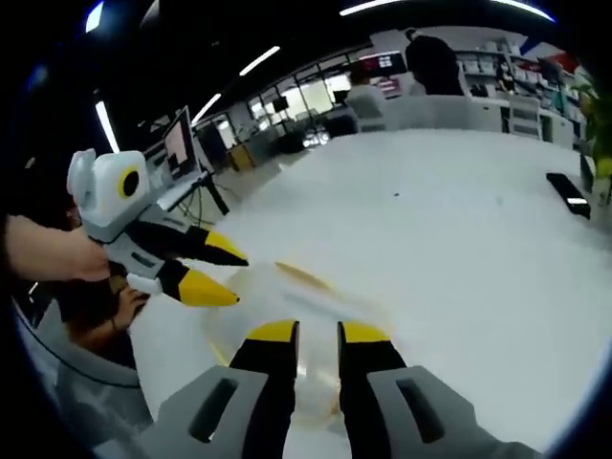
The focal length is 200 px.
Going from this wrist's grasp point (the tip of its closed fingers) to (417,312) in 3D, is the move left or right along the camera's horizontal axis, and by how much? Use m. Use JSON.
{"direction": "right", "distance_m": 0.099}

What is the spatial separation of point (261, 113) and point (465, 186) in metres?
5.840

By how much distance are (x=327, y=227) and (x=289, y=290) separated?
0.463 feet

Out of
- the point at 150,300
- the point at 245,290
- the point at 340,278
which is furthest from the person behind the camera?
the point at 150,300

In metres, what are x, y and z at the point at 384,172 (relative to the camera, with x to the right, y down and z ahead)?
(0.177, -0.151, 0.472)

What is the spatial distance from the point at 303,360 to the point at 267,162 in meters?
5.034

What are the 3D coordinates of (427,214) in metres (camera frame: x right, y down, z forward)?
(0.188, -0.030, 0.297)

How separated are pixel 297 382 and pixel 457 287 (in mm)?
203

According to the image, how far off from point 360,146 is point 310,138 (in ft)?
14.033

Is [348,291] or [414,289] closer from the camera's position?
[414,289]

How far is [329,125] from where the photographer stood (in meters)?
4.113

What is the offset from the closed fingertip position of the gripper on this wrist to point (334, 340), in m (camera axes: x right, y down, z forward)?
(0.010, 0.060, 0.067)

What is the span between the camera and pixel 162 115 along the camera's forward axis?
3137mm

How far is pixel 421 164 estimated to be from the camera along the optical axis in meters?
0.447

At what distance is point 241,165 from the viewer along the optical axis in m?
4.652

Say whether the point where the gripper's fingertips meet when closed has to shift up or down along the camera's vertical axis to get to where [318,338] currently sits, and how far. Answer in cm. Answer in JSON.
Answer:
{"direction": "down", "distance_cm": 6.1}

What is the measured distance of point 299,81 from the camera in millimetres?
4344

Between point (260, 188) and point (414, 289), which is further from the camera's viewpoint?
point (260, 188)

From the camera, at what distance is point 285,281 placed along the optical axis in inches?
11.46

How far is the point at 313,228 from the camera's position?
0.380 meters

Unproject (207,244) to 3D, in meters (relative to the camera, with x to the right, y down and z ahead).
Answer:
(-0.101, 0.011, 0.175)

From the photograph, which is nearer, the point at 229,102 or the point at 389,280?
the point at 389,280

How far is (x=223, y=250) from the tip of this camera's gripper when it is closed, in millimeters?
118

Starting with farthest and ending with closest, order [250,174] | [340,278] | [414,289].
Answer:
[250,174] > [340,278] > [414,289]

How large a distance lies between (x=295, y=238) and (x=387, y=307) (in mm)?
216

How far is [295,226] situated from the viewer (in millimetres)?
407

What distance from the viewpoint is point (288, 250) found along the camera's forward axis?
350mm
